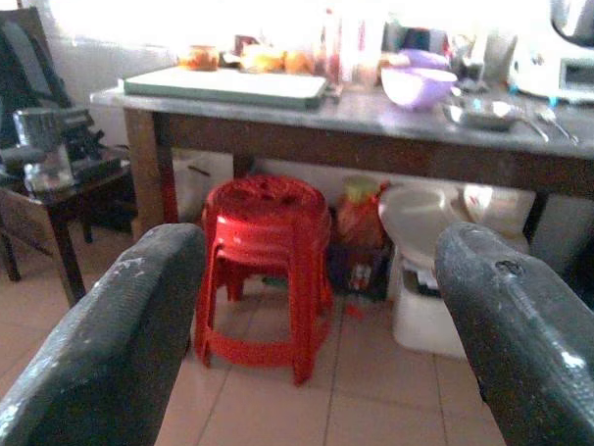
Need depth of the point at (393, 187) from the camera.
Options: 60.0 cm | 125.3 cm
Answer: 125.3 cm
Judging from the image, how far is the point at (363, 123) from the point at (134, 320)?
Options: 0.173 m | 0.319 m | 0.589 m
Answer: 0.589 m
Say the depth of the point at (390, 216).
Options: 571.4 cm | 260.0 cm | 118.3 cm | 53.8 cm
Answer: 118.3 cm
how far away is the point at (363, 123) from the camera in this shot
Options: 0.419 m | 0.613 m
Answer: 0.613 m
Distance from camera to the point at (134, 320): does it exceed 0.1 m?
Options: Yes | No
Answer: No
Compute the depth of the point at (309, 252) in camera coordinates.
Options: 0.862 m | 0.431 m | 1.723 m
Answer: 0.862 m
